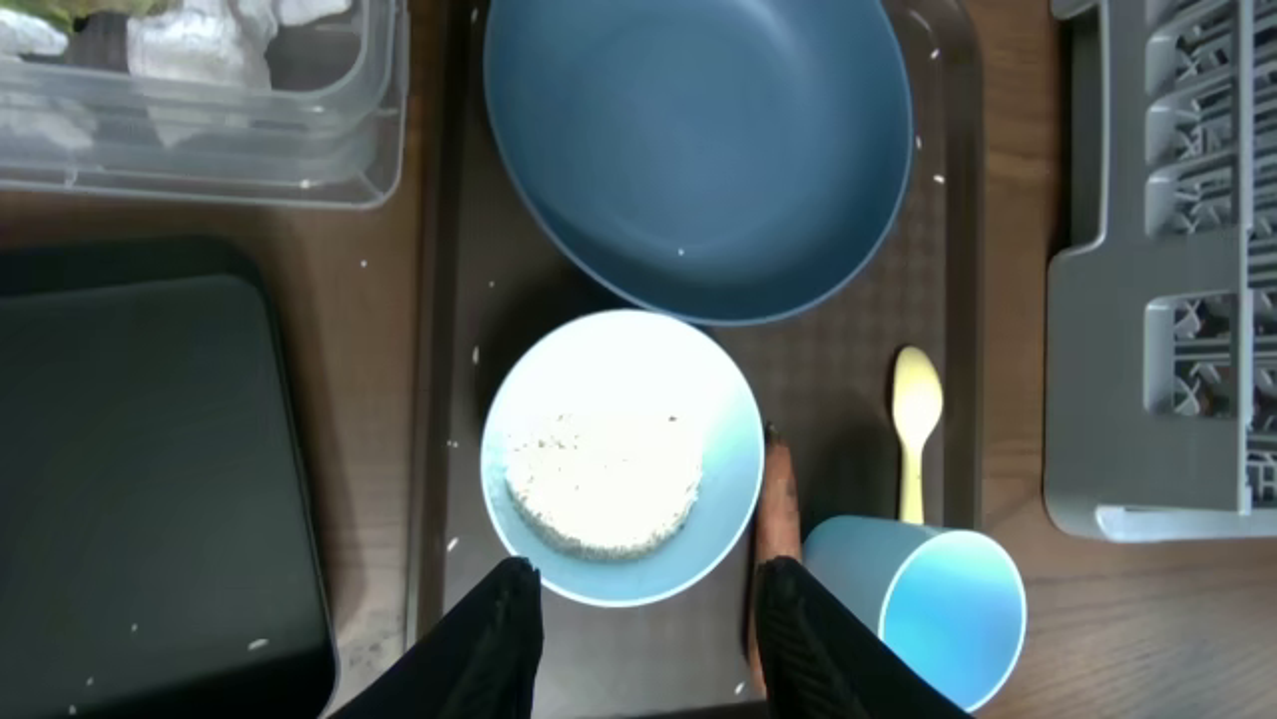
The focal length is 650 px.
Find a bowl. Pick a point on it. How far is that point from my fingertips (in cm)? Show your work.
Where the fingertips would meet: at (636, 590), depth ≈ 9.5 cm
Bowl: at (623, 362), depth ≈ 29.8 cm
Ahead = object depth − fingertip depth = 29.8 − 9.5 = 20.3 cm
Right of the fingertips ≈ -0.8 cm
Down from the fingertips ≈ -3.3 cm
Distance = √(ahead² + right² + down²) = √(20.3² + (-0.8)² + (-3.3)²) = 20.6 cm
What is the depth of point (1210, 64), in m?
0.327
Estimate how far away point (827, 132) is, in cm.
32.9
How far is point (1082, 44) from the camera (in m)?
0.394
